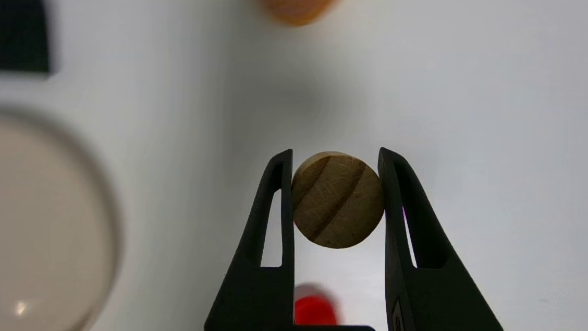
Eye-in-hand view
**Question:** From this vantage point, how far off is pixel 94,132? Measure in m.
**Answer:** From the lens, pixel 94,132 is about 0.300 m away.

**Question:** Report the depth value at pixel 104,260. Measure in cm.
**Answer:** The distance from the camera to pixel 104,260 is 29.2 cm.

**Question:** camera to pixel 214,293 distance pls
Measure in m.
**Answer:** Pixel 214,293 lies at roughly 0.292 m from the camera.

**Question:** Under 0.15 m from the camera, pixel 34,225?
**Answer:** No.

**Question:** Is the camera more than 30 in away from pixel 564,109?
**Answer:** No.

